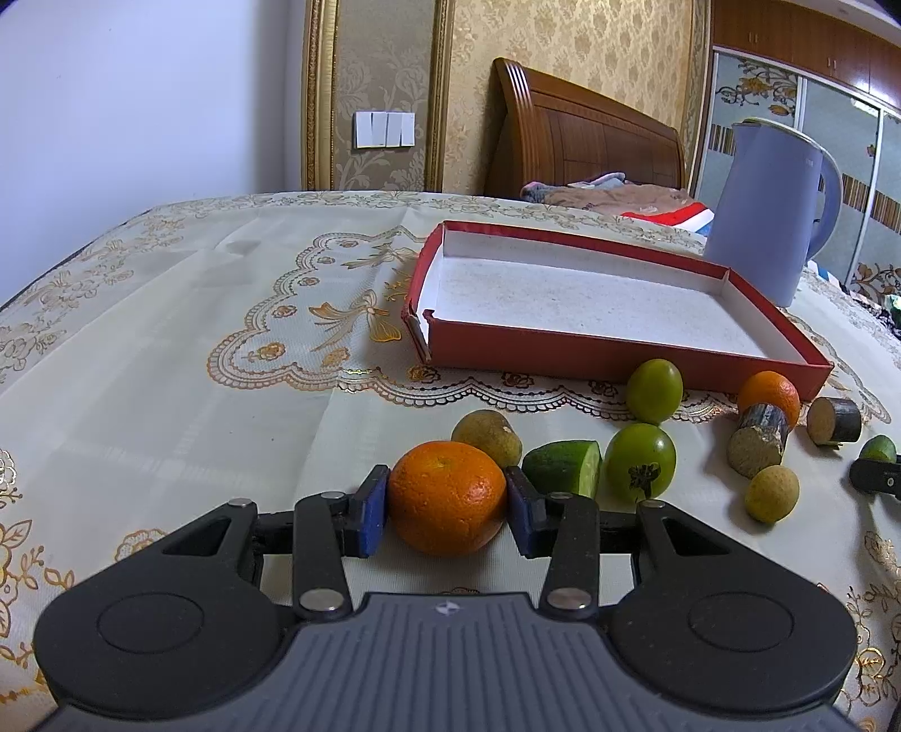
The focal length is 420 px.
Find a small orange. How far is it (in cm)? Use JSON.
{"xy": [445, 489], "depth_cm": 12.4}
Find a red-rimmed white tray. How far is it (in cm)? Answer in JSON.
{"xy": [499, 298], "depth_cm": 31.9}
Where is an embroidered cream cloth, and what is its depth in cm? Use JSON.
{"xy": [217, 352], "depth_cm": 23.7}
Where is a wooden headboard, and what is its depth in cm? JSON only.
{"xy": [564, 133], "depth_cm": 125.4}
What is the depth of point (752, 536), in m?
0.148
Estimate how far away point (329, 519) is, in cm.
8.8
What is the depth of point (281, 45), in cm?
67.2
